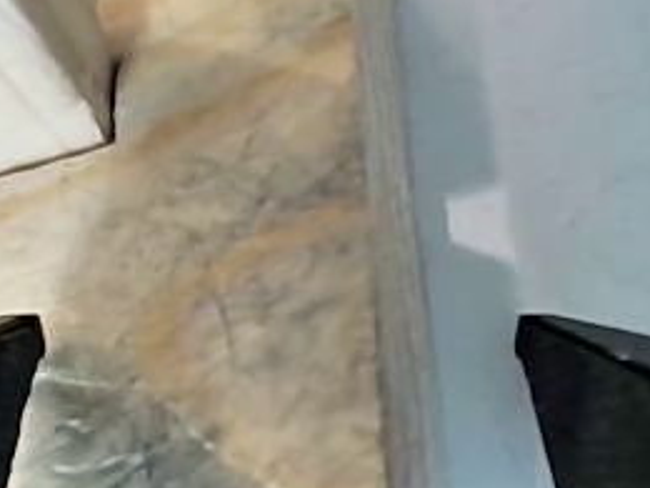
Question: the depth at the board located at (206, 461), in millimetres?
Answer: 86 mm.

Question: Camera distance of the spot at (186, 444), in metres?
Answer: 0.088 m.

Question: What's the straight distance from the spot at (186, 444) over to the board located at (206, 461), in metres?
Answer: 0.004 m.

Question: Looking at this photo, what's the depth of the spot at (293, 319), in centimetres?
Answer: 9.0 cm.

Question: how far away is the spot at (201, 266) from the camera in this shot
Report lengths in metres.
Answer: 0.097 m.

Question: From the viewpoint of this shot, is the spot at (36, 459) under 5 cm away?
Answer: No.

